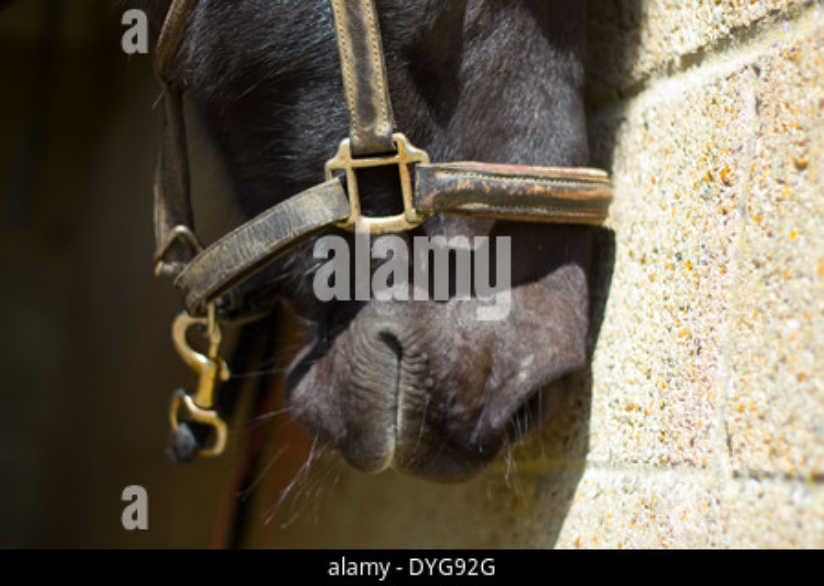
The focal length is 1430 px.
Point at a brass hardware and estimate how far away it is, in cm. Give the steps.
Location: (206, 379)
Edges: (196, 317), (206, 455)
Size in pixels = sqrt((206 - 196)**2 + (455 - 317)**2) = 138 px
Real size ~ 7.2 cm
Distance = focal length * real size / size in pixels = 1430 * 7.2 / 138 = 74.6 cm
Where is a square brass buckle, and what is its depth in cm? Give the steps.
Location: (401, 163)
Edges: (348, 140), (389, 233)
Size in pixels = sqrt((389 - 348)**2 + (233 - 140)**2) = 102 px
Real size ~ 4.5 cm
Distance = focal length * real size / size in pixels = 1430 * 4.5 / 102 = 63.1 cm
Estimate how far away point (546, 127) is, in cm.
67.2
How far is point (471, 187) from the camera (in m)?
0.64
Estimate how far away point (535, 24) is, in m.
0.67
